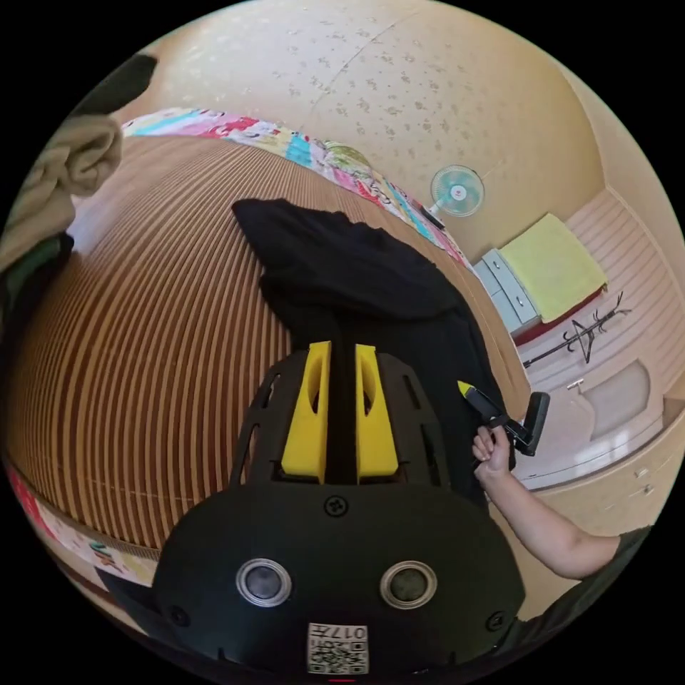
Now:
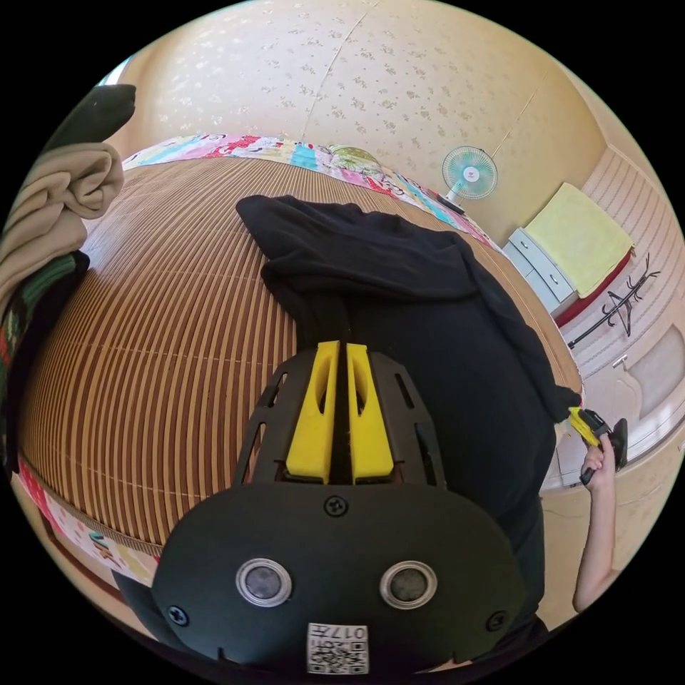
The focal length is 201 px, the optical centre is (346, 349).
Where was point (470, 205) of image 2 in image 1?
[451, 221]
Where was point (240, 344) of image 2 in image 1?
[238, 355]
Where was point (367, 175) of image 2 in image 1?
[358, 178]
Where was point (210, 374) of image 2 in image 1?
[211, 384]
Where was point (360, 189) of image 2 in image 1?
[349, 194]
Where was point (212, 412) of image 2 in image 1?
[215, 420]
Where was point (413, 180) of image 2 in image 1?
[400, 188]
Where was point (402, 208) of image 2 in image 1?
[387, 219]
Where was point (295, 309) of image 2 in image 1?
[291, 322]
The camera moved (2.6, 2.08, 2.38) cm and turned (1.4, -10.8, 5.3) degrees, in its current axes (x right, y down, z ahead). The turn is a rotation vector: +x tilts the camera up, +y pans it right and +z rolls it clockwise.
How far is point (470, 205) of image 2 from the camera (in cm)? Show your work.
Same point in image 1: (451, 221)
Lens distortion: too large to triangulate
Estimated depth ≈ 130.4 cm
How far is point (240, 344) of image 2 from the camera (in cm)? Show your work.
Same point in image 1: (238, 355)
Lens distortion: too large to triangulate
Estimated depth ≈ 15.4 cm
